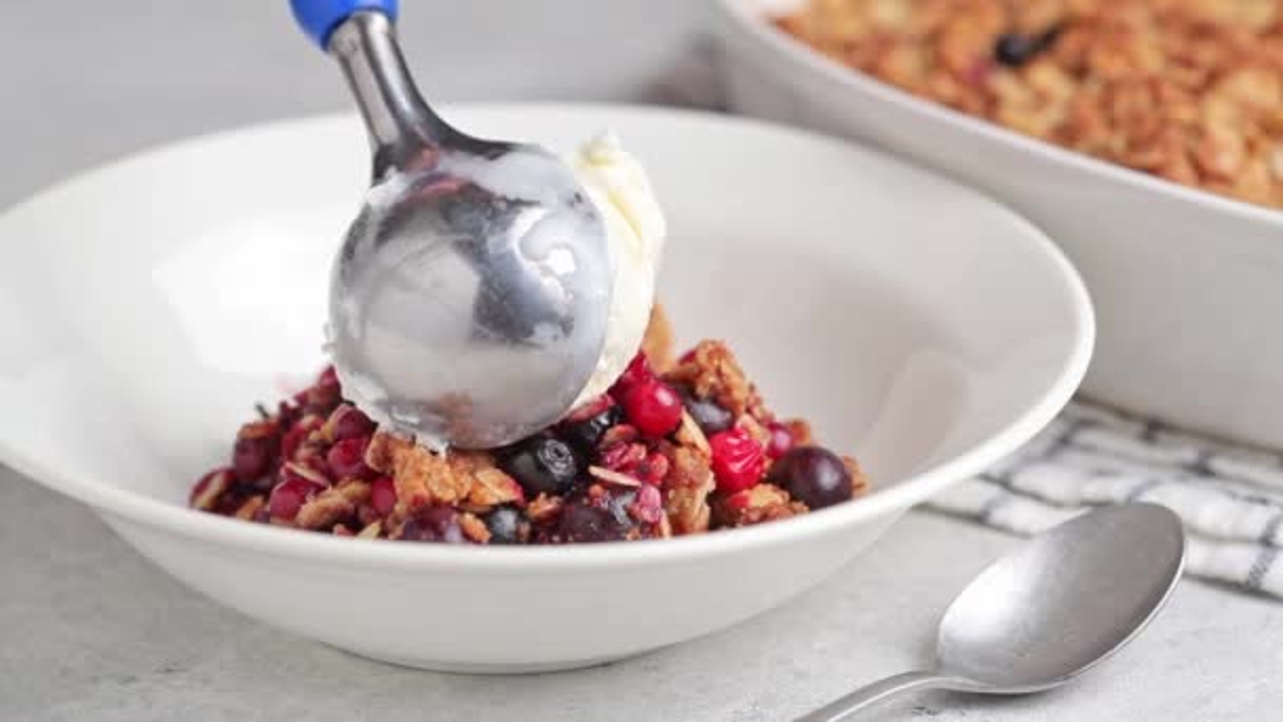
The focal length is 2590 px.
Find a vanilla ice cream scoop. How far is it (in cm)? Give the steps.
Location: (625, 250)
Edges: (613, 134), (613, 383)
Span in pixels = 383 - 134 = 249 px
True span ≈ 4.8 cm
Distance from the camera = focal length × true span / span in pixels = 2590 × 4.8 / 249 = 49.9 cm
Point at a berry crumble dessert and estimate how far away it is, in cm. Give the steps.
Location: (539, 478)
Edges: (197, 484), (849, 459)
Span in pixels = √((849 - 197)² + (484 - 459)²) = 652 px
True span ≈ 12.5 cm
Distance from the camera = focal length × true span / span in pixels = 2590 × 12.5 / 652 = 49.7 cm
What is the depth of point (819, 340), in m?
0.591
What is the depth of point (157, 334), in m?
0.563
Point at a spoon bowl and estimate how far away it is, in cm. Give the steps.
Location: (1062, 600)
Edges: (942, 672), (1180, 528)
Span in pixels = √((1180 - 942)² + (672 - 528)²) = 278 px
True span ≈ 5.4 cm
Distance from the camera = focal length × true span / span in pixels = 2590 × 5.4 / 278 = 50.3 cm
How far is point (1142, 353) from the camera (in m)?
0.586
